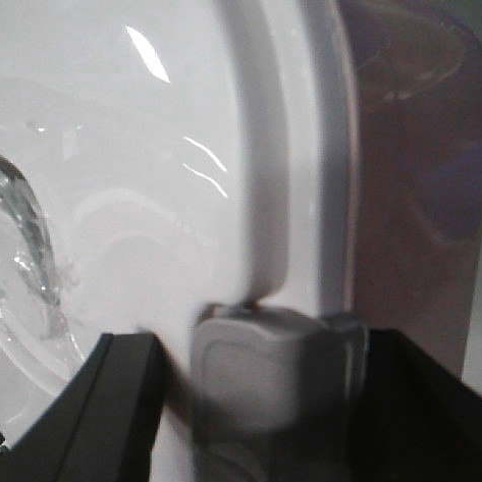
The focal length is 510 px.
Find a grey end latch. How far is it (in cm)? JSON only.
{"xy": [278, 372], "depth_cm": 8.2}
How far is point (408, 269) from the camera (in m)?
0.113
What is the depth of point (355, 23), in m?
0.089
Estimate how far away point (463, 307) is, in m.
0.141
